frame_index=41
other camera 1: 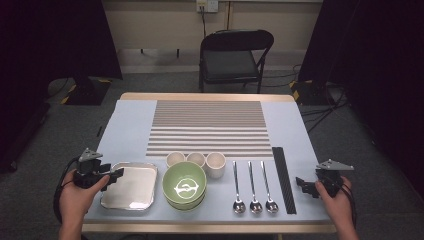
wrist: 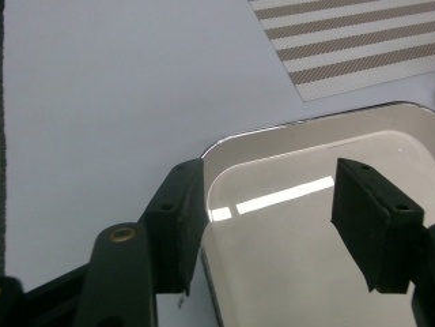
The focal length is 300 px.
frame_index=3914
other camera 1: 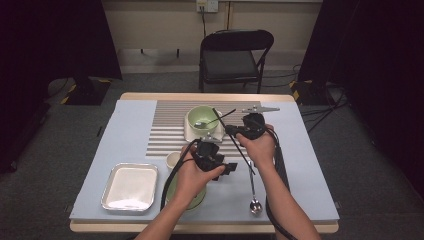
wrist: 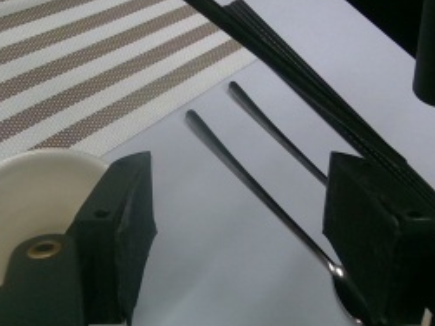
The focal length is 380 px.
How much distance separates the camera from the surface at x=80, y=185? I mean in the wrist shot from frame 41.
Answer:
Approx. 6.6 inches
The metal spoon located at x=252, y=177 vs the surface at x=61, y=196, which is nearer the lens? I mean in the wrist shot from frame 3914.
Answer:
The surface at x=61, y=196
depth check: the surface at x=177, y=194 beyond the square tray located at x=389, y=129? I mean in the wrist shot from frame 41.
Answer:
No
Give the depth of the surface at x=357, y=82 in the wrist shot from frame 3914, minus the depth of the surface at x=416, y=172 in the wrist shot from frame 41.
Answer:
6.5 inches
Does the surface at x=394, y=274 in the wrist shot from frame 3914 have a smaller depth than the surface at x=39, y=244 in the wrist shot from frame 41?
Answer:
Yes
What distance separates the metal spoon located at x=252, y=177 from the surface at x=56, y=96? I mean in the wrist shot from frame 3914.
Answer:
Approx. 5.2 inches
